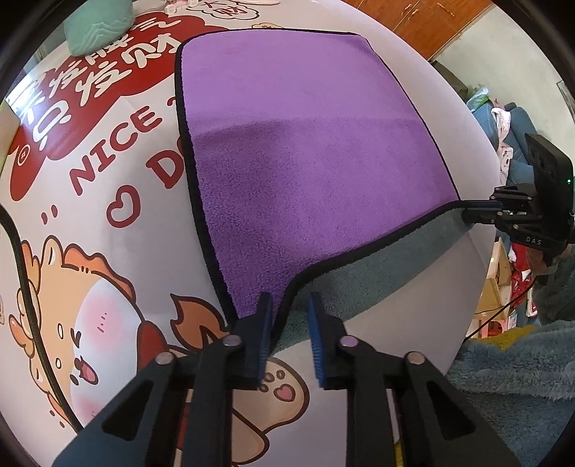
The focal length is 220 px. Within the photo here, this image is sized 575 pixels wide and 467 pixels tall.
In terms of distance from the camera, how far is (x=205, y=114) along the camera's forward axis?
5.71 inches

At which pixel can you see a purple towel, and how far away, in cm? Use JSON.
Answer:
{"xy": [308, 151], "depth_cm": 16.3}

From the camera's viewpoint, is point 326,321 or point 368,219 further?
point 368,219

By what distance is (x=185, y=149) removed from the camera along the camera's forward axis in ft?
0.46

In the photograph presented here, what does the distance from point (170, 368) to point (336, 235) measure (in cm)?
13.2

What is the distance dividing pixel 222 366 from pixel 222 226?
3.55 inches

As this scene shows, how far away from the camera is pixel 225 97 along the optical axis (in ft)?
0.50

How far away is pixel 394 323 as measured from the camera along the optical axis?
0.16 meters

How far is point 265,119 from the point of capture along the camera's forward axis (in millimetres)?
158

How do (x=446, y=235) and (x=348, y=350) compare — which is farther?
(x=446, y=235)

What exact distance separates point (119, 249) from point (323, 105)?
0.21 metres

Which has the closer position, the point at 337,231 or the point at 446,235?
the point at 337,231

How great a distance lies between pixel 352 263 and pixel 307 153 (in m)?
0.09

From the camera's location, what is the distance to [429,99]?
0.26 meters

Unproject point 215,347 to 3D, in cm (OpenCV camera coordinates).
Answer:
(-2.7, 4.0, 7.5)

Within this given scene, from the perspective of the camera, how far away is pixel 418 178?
7.70 inches

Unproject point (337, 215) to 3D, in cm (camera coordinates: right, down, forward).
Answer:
(3.8, -2.1, 15.9)

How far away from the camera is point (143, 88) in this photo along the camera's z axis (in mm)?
138
